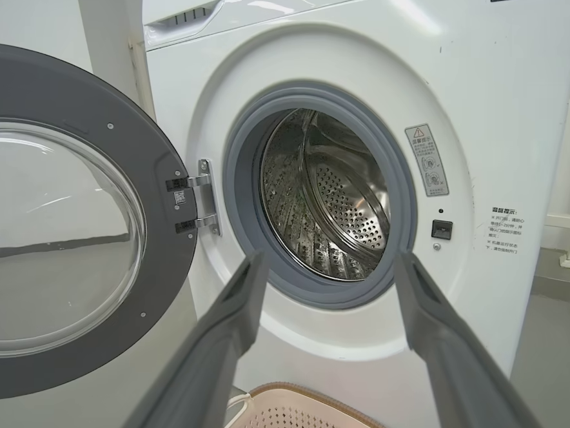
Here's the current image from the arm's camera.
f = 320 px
Query: Report the depth value at point x=9, y=178.
[A] 3.7 inches
[B] 15.5 inches
[C] 31.7 inches
[D] 7.6 inches
Result: B
Query: Find the depth of point x=356, y=326.
[A] 18.5 inches
[B] 8.5 inches
Result: A
Query: Distance of point x=37, y=375 from the lens?
[A] 86.0 inches
[B] 18.4 inches
[C] 51.5 inches
[D] 30.8 inches
Result: B
Query: Point x=469, y=144 and point x=37, y=375: distance?
[A] 15.7 inches
[B] 24.8 inches
Result: B
Query: How far into the scene is point x=470, y=224, counting from the camera?
[A] 12.5 inches
[B] 5.8 inches
Result: A
Query: Work out how far point x=356, y=326 is from point x=470, y=224.
[A] 17.2 inches
[B] 9.3 inches
Result: B
Query: From the camera, how far is point x=559, y=4?
[A] 12.3 inches
[B] 8.6 inches
Result: B
